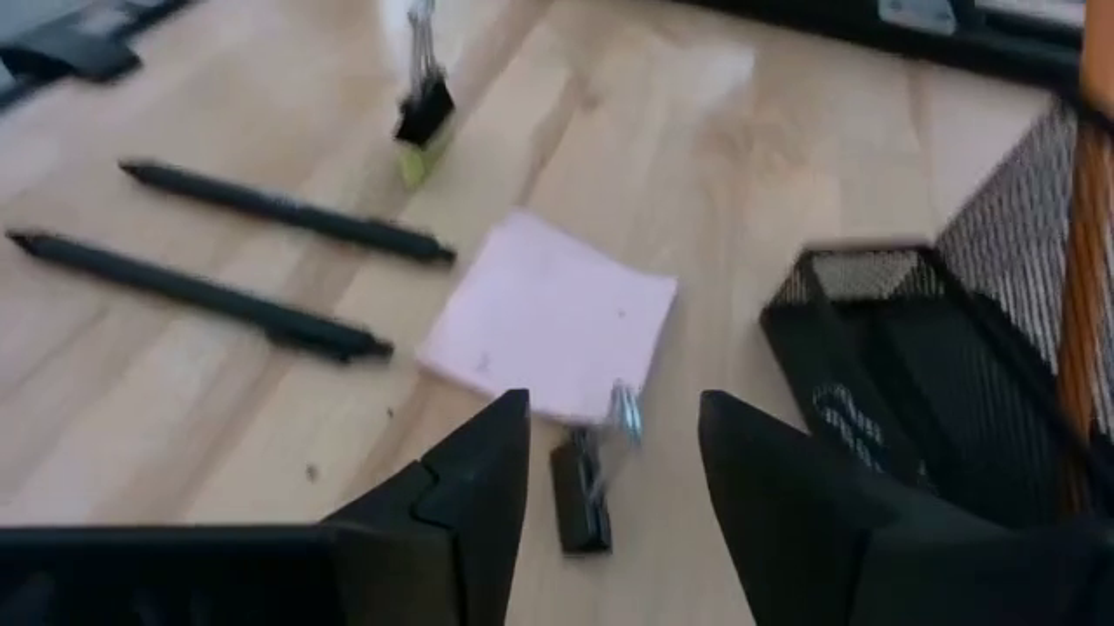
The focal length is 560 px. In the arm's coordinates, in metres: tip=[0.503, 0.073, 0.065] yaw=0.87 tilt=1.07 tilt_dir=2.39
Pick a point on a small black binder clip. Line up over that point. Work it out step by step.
Small black binder clip: pixel (582, 472)
Where the gripper would land: (578, 519)
Error right in the picture ≈ 0.001 m
Error up in the picture ≈ 0.013 m
Picture right, in the arm's axes = (cos(yaw), sin(yaw)) = (cos(0.87), sin(0.87)) = (0.645, 0.764)
Picture up, in the arm's axes = (-sin(yaw), cos(yaw)) = (-0.764, 0.645)
Move = error right * picture right + error up * picture up = 0.001 * (0.645, 0.764) + 0.013 * (-0.764, 0.645) = (-0.009, 0.009) m
Goal = tip + move = (0.503, 0.073) + (-0.009, 0.009) = (0.494, 0.082) m
Length of the move = sqrt((-0.009)^2 + 0.009^2) = 0.013 m
Lined up before moving (within 0.02 m)? 0.013 < 0.02, so yes
